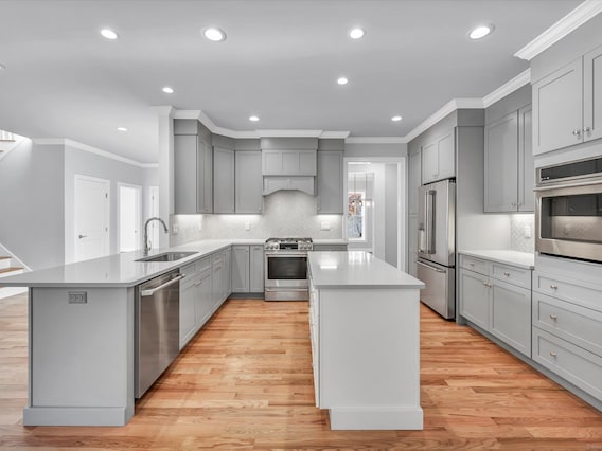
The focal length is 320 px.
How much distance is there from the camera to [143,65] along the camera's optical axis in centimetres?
298

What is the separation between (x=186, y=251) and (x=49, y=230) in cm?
372

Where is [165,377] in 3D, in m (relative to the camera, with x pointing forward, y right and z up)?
(2.55, -1.07, -1.21)

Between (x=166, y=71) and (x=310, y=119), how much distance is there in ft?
6.60

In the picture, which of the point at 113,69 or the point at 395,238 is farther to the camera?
the point at 395,238

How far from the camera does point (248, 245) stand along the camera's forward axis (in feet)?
16.3

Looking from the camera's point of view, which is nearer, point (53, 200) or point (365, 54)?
point (365, 54)

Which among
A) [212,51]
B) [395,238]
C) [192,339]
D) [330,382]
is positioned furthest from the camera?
[395,238]

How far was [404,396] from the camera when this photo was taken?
188 cm

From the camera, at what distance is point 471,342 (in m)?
3.24

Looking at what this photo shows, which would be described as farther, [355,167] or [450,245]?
[355,167]

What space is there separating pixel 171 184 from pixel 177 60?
5.77 ft

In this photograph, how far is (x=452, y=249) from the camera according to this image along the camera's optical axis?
3.82 m

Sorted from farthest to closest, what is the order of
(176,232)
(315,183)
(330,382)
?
(315,183) > (176,232) > (330,382)

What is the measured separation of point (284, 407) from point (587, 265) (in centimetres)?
222

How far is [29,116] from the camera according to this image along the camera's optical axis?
4456mm

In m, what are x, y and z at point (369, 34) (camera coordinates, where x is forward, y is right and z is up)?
(2.44, 0.53, 1.47)

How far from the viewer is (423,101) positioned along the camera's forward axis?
3.83 meters

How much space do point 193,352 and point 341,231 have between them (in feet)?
10.4

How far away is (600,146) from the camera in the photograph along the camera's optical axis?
2.02 m

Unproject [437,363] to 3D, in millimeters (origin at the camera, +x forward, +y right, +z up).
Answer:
(2762, 1188, -1204)

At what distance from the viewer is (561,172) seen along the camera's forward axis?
2307mm

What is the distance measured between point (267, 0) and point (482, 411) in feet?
9.95
